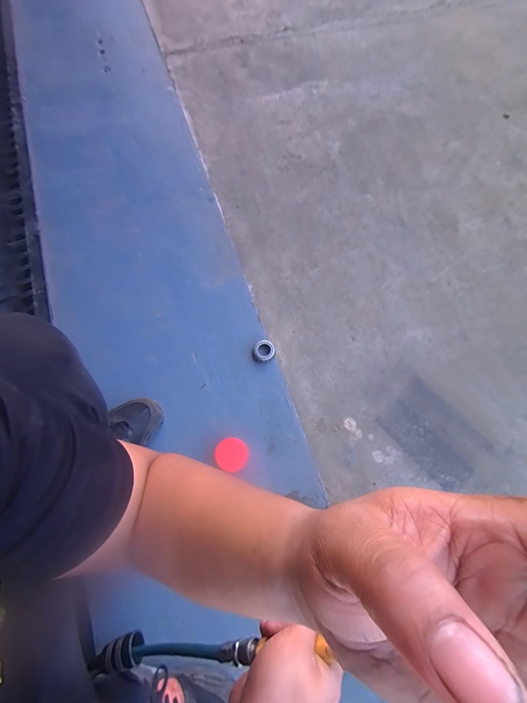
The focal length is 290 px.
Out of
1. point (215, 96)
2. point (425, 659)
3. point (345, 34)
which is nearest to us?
point (425, 659)

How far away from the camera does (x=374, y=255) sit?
79.3 cm

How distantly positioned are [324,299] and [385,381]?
251 mm

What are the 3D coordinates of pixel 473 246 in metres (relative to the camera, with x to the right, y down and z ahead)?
(0.577, -0.288, 0.803)

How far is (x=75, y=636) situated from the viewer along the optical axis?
367 mm

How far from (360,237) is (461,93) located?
76.3 cm

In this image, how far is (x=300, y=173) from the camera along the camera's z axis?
887mm

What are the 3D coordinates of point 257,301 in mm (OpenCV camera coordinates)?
(-14, -129, 752)

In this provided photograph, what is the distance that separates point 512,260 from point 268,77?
3.267 ft

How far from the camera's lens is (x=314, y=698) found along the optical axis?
0.825 ft

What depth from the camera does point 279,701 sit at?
0.243 m

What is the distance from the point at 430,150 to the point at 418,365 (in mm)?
716

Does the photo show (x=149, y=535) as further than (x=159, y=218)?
No

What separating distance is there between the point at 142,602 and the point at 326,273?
0.823 meters

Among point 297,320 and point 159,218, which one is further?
point 159,218

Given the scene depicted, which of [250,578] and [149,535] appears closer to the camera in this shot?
[250,578]

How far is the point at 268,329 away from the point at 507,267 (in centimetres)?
66.4

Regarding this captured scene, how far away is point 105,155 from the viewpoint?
2.997 feet

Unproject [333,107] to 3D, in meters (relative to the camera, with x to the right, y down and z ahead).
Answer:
(0.232, -0.810, 0.969)

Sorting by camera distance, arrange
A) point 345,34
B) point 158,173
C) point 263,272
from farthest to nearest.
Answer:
point 345,34, point 158,173, point 263,272

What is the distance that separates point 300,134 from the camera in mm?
931

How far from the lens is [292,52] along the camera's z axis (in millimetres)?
1060

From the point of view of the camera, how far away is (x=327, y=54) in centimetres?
105.5
